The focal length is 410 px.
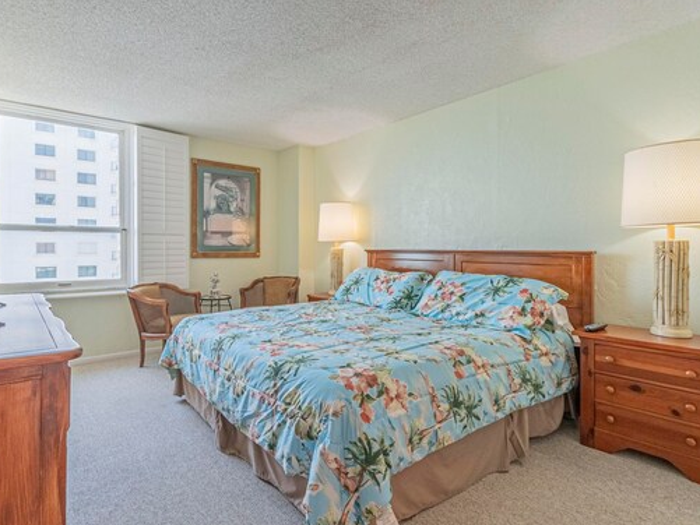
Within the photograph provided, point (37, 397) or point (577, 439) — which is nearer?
point (37, 397)

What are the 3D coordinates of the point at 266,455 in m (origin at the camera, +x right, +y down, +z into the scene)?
(-0.43, 0.98, 2.08)

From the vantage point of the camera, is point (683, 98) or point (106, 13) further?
point (683, 98)

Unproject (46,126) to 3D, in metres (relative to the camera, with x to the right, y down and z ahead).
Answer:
(-2.97, -1.33, 3.77)

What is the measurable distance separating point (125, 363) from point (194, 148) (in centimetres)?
254

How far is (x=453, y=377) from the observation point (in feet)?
6.66

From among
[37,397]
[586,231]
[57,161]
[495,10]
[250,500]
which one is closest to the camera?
[37,397]

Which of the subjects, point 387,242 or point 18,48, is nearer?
point 18,48

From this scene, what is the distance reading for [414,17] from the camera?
2.35 m

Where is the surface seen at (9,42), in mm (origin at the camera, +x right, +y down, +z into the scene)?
(-2207, -1424, 2456)

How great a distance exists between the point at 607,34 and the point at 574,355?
6.66 feet

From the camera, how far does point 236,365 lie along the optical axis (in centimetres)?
215

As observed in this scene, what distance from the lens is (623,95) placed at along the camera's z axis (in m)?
2.85

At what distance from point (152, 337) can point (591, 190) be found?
12.8ft

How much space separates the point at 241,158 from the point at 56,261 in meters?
2.38

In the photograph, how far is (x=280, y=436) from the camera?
177cm

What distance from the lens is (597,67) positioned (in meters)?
2.95

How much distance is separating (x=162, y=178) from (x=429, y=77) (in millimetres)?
3013

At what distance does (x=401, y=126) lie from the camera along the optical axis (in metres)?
4.23

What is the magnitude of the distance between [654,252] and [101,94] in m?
4.22

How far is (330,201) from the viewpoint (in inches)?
200

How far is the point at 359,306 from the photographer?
363 cm

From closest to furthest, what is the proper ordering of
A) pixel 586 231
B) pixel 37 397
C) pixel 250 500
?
1. pixel 37 397
2. pixel 250 500
3. pixel 586 231
